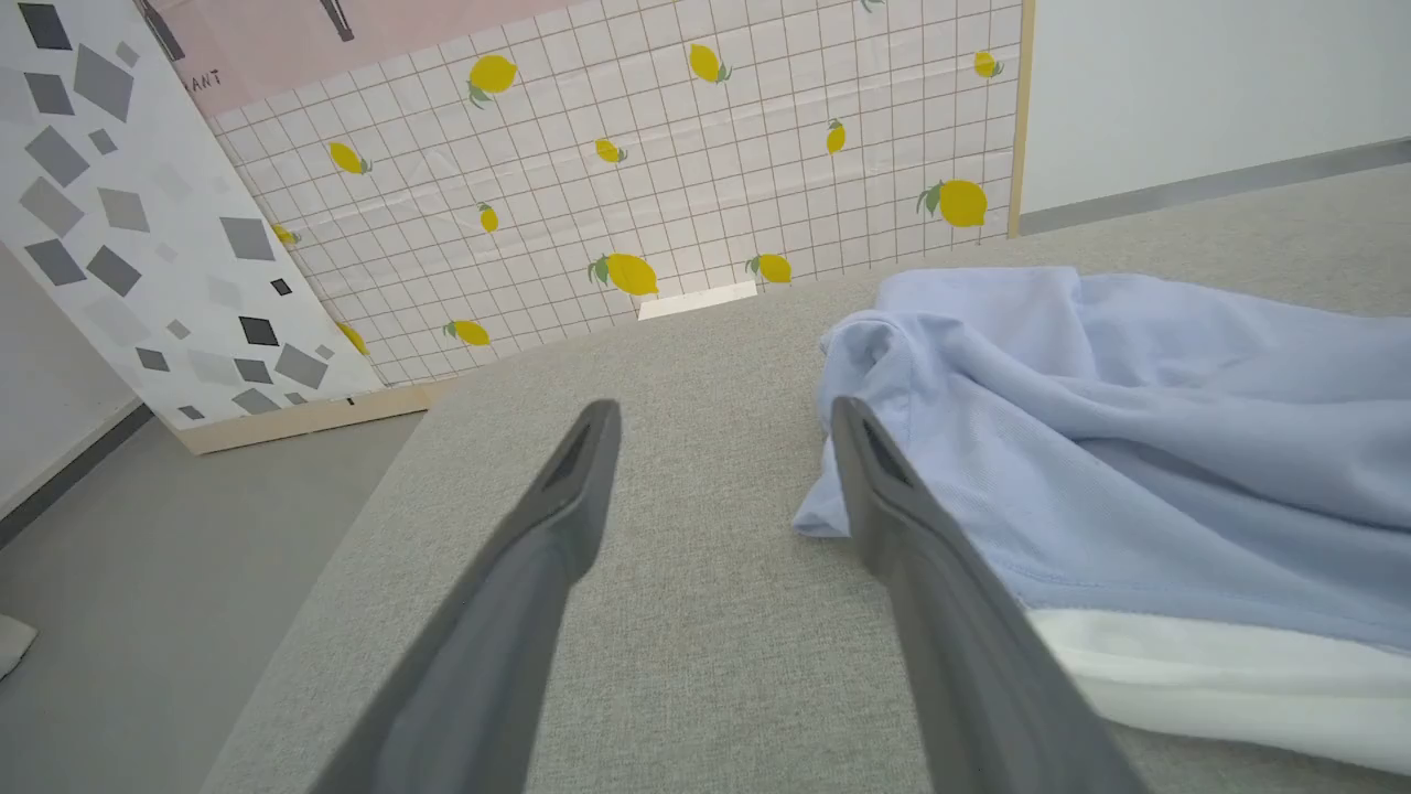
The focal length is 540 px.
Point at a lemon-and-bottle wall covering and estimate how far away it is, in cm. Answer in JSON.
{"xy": [614, 152], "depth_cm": 85.2}
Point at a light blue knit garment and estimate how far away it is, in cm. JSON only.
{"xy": [1149, 426], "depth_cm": 18.7}
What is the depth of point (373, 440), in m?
1.11
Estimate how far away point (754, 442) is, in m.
0.30
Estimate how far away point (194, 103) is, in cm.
78.1
